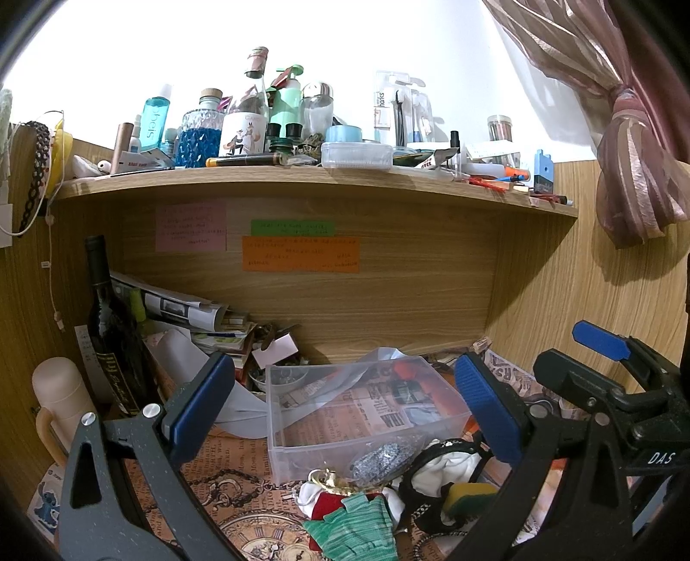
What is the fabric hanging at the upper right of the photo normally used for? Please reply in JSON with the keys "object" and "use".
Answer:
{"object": "curtain", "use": "covering a window to block light and provide privacy"}
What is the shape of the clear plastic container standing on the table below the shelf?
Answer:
The clear plastic container is rectangular.
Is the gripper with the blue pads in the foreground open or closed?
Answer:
The gripper is open.
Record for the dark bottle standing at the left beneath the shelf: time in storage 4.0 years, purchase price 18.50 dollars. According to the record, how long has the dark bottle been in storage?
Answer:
The dark bottle has been in storage for 4.0 years.
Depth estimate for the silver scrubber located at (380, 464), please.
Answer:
That's 22.7 centimeters.
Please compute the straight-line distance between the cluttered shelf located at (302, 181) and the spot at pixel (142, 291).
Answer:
It comes to 27.3 centimeters.
